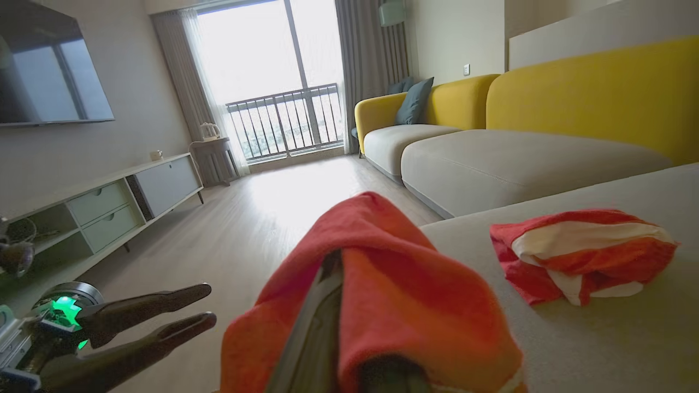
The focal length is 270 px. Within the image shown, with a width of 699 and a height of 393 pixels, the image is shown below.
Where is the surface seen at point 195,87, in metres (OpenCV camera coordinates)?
(-1.745, -1.236, 3.044)

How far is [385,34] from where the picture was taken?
3.240 meters

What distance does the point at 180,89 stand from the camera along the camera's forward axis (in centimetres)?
301.2

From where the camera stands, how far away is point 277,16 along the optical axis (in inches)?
127.52

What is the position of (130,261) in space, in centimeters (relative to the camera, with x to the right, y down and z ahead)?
(-133.5, 40.4, 161.4)

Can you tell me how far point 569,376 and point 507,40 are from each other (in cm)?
211.0

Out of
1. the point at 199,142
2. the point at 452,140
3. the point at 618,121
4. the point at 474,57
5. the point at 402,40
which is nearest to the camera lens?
the point at 618,121

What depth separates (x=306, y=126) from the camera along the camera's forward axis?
3684 millimetres

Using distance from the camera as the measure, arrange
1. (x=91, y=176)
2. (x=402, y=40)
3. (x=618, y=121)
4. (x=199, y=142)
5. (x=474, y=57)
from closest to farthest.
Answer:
(x=618, y=121)
(x=91, y=176)
(x=474, y=57)
(x=199, y=142)
(x=402, y=40)

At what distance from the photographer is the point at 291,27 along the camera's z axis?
3.294 m

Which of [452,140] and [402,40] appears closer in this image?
[452,140]

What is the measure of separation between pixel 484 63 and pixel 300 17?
2.386 metres

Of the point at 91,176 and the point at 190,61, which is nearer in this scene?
the point at 91,176

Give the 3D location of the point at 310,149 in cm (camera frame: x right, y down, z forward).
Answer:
(-52.6, -63.1, 371.1)

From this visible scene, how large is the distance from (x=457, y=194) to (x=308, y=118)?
294.5cm

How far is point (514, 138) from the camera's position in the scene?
1.163 metres

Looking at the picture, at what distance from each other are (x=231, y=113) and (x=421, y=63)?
2403 mm

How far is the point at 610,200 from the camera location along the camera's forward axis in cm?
50.9

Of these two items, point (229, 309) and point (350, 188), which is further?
point (350, 188)

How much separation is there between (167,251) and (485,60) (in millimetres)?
2542

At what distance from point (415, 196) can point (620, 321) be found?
1.316 meters

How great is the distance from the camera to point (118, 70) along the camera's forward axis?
84.56 inches

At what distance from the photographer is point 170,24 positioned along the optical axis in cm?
286.9
